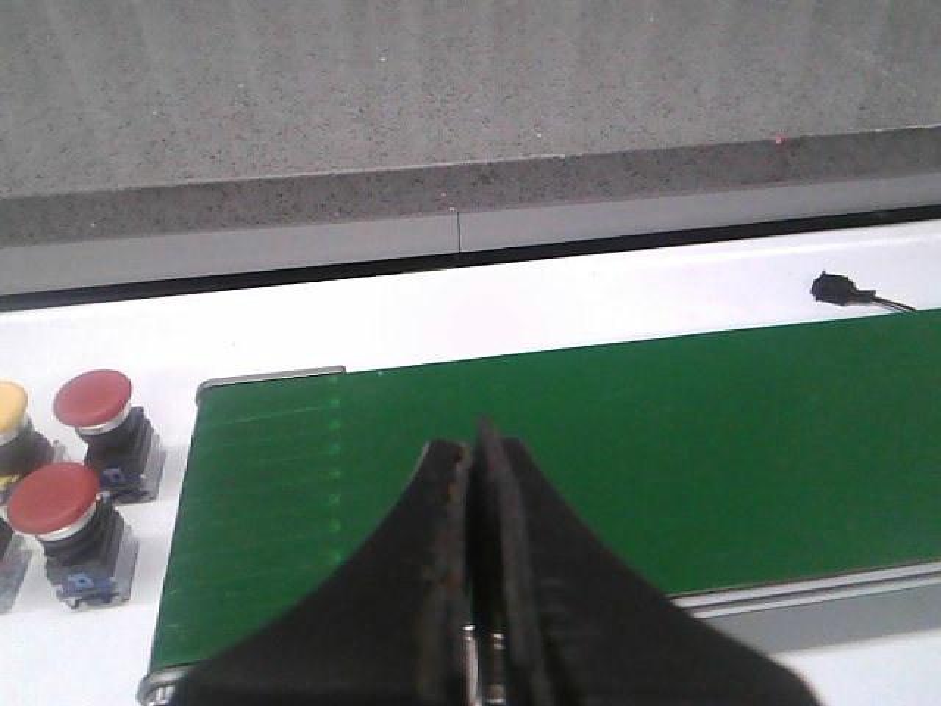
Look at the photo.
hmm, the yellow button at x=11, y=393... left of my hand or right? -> Left.
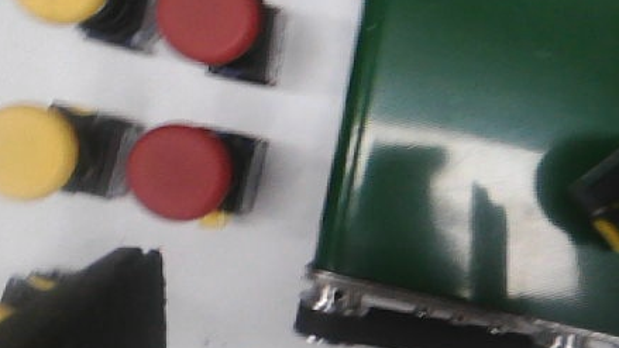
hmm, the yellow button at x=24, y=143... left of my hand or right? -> Left.
